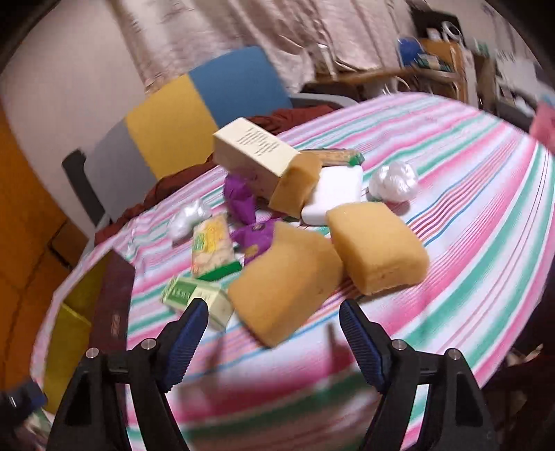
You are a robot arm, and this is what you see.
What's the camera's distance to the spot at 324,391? Its depth is about 111 millimeters.
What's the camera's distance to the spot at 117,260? Its depth is about 270 millimeters.
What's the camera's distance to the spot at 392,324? Its depth is about 124 millimeters.
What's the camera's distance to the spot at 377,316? Its depth is about 132 millimeters.
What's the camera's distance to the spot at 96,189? Its depth is about 834 millimeters.
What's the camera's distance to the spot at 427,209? Its depth is about 172 millimeters.
